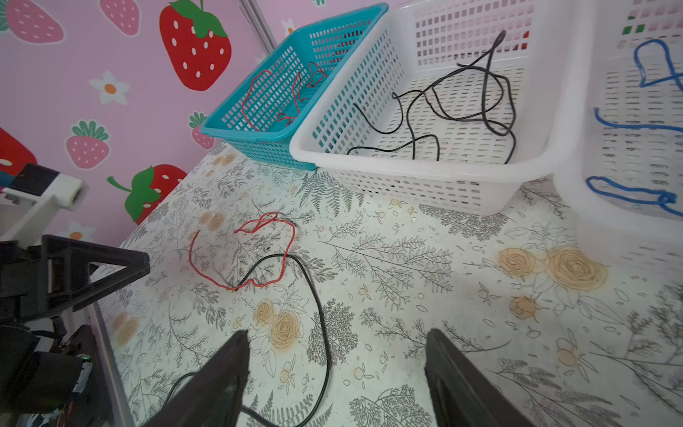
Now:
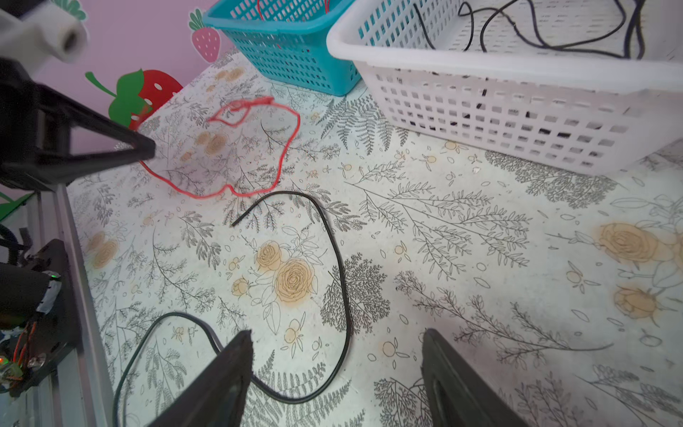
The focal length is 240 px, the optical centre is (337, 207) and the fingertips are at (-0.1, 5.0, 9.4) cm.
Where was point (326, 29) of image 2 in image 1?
[291, 134]
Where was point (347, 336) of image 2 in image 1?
[327, 368]
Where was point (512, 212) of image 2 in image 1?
[440, 250]
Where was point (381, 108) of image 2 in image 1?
[340, 182]
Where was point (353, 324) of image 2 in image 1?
[331, 358]
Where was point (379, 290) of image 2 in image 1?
[349, 327]
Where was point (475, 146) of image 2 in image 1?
[411, 201]
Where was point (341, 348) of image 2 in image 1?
[323, 379]
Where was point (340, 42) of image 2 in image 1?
[299, 149]
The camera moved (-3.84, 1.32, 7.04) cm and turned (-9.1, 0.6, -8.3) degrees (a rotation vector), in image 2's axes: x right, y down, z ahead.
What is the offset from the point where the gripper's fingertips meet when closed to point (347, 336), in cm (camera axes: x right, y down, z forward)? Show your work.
In image 1: (327, 368)
Lens distortion: small
With the camera's turn undone = (327, 368) rotated by (9.1, -0.6, 8.3) degrees = (307, 315)
Disparity in x = 307 - 347 = -40 px
Pixels from centre = 307 - 337 = -30 px
Depth = (focal length * move right - pixels from centre * move ahead) / disparity = (240 * (-3.84) - (-30) * 7.04) / (-40) = (-921.6 - (-211.2)) / (-40) = -710.4 / (-40) = 17.8 cm
Right of the camera ~ 0.8 cm
Down from the camera ~ 9.0 cm
From the fingertips = (right, down, depth) - fingertips = (0.8, 9.0, 17.8) - (-0.1, 5.0, 9.4) = (0.9, 4.0, 8.4) cm
Is that point where the fingertips would close? no
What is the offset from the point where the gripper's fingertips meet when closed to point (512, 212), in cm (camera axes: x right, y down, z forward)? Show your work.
In image 1: (440, 250)
Lens distortion: small
With the camera's turn undone = (440, 250) rotated by (9.1, -0.6, 8.3) degrees = (431, 225)
Disparity in x = 431 - 512 = -81 px
Pixels from centre = 431 - 337 = 94 px
Depth = (focal length * move right - pixels from centre * move ahead) / disparity = (240 * (-3.84) - 94 * 7.04) / (-81) = (-921.6 - 661.76) / (-81) = -1583.36 / (-81) = 19.5 cm
Right of the camera = (x - centre x) * depth / focal length = (512 - 337) * 19.5 / 240 = 14.2 cm
Down from the camera = (y - centre y) * depth / focal length = (212 - 207) * 19.5 / 240 = 0.4 cm
From the fingertips = (right, down, depth) - fingertips = (14.2, 0.4, 19.5) - (-0.1, 5.0, 9.4) = (14.3, -4.6, 10.1) cm
Is that point where the fingertips would close? no
